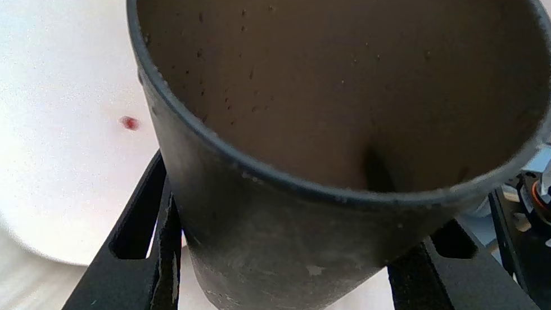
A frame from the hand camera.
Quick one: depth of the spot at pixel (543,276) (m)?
0.396 m
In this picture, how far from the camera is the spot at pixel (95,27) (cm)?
16.1 cm
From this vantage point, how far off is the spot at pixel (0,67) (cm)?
16.8 cm
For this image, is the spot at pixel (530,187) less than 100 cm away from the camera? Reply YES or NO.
YES
